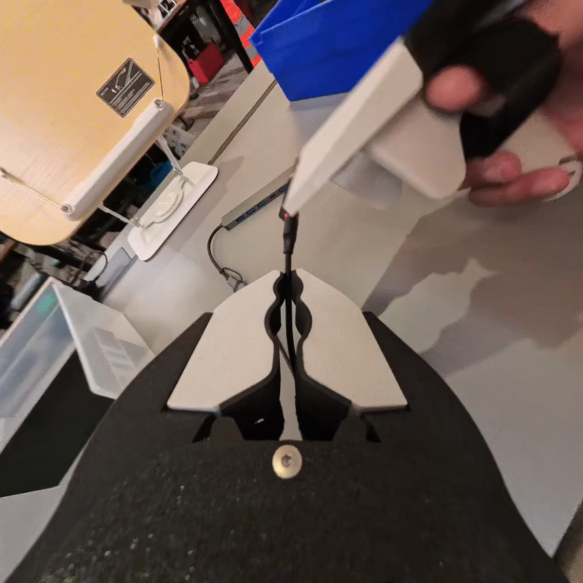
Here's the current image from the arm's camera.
Query: Range to the blue bin at pixel (x=331, y=47)? Roughly is fine.
Result: roughly 31 cm
Query: Range to the white stand at pixel (x=176, y=205)? Roughly is fine.
Result: roughly 48 cm
Query: Range to the surface at (x=314, y=230)? Roughly is fine.
Result: roughly 27 cm
Query: Range to the grey USB hub at pixel (x=252, y=210)? Roughly is fine.
Result: roughly 34 cm
Query: Range to the surface at (x=346, y=369)? Roughly is fine.
Result: roughly 7 cm
Query: Range to the surface at (x=218, y=45)? Roughly is fine.
Result: roughly 394 cm
Query: Find the depth of the surface at (x=147, y=168). Roughly is fine.
Result: roughly 195 cm
Query: If I drew a straight line from the white stand at pixel (x=176, y=205) to the grey USB hub at pixel (x=252, y=210), how long would it be? Roughly is fine.
Result: roughly 22 cm
